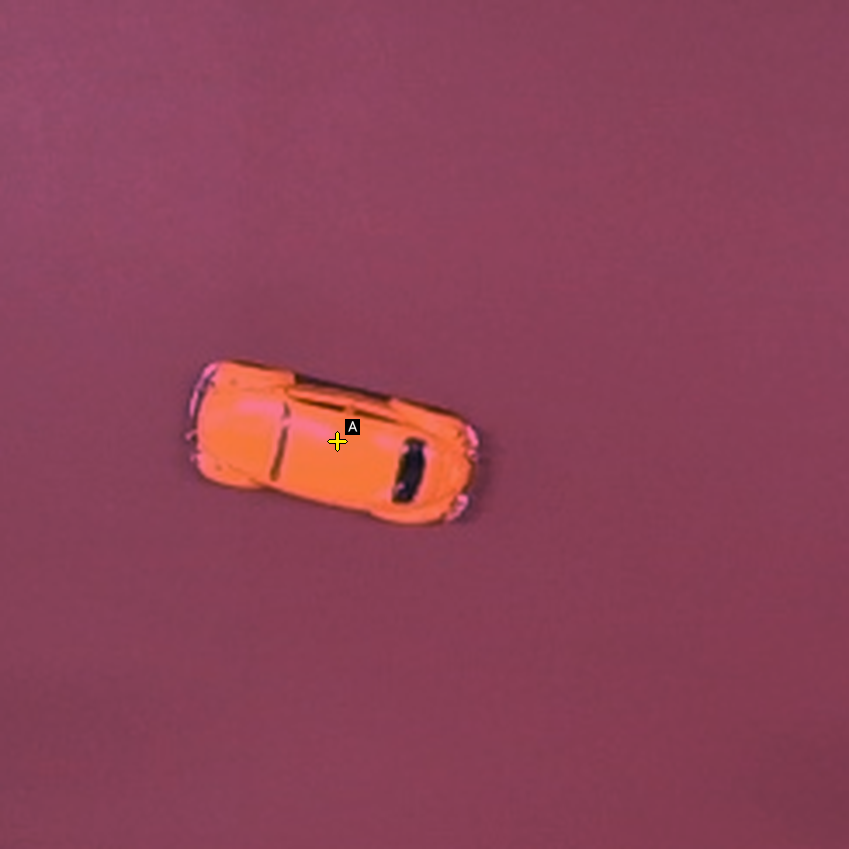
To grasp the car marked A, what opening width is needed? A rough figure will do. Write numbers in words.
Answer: Five centimetres.
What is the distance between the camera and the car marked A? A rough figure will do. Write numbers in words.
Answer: Fifty-one centimetres.
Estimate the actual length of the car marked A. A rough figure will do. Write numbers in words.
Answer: Eleven centimetres.
